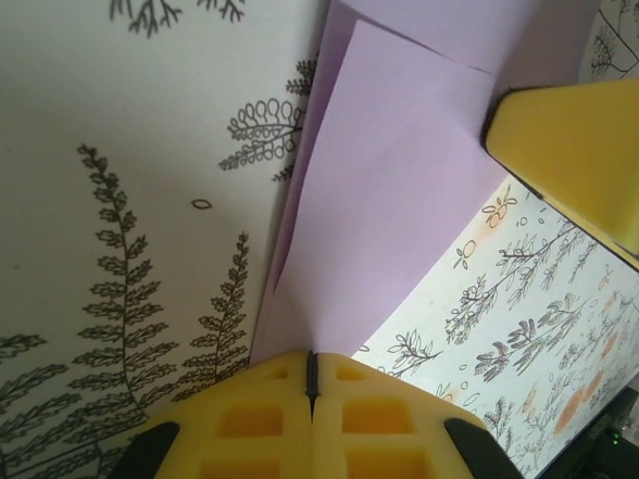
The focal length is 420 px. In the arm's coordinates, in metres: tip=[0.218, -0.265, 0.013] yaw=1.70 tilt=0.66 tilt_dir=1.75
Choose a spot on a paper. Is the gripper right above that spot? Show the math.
Paper: at (486, 17)
Where the gripper would land: (304, 368)
Offset right in the picture ≈ 0.049 m
Offset up in the picture ≈ 0.071 m
Picture right, in the arm's axes = (cos(yaw), sin(yaw)) = (cos(1.70), sin(1.70)) = (-0.129, 0.992)
Picture up, in the arm's axes = (-sin(yaw), cos(yaw)) = (-0.992, -0.129)
Move = offset right × picture right + offset up × picture up = 0.049 × (-0.129, 0.992) + 0.071 × (-0.992, -0.129) = (-0.077, 0.039) m
Target = tip + move = (0.218, -0.265) + (-0.077, 0.039) = (0.141, -0.226) m
Distance to move = √((-0.077)² + 0.039²) = 0.086 m
Lined up (within 0.02 m)? 0.086 ≥ 0.02, so no
